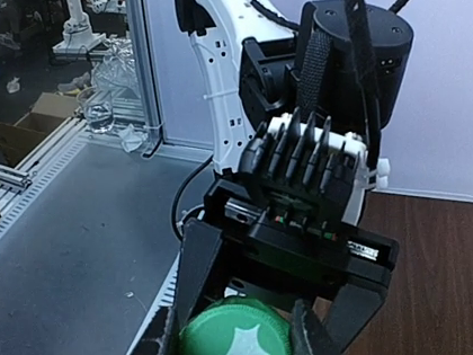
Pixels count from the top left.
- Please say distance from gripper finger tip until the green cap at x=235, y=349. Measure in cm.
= 1.1
